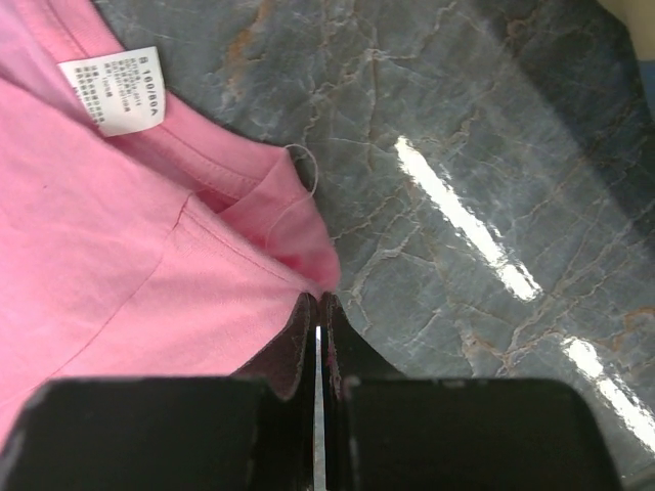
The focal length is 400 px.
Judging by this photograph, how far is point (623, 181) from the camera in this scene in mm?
162

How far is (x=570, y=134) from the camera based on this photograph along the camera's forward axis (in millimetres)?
158

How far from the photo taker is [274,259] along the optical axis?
16.8 centimetres

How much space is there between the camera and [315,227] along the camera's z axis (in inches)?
6.85

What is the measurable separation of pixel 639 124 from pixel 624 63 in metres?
0.024

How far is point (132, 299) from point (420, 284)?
130 millimetres

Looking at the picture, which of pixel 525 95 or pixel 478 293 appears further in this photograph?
pixel 478 293

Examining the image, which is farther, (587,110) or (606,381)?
(606,381)

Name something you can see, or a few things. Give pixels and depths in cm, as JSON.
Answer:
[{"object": "neck label", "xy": [113, 90], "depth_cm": 16.3}]

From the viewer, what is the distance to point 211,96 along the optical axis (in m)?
0.165

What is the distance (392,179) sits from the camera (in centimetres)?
16.9

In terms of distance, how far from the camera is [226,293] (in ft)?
0.564

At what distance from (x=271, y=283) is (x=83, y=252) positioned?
0.088 m

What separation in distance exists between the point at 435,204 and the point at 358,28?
3.01 inches

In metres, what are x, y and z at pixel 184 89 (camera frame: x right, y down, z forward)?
(-0.058, -0.065, 0.165)

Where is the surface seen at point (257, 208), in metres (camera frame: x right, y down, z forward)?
(-0.029, -0.016, 0.169)

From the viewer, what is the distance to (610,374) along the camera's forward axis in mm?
186
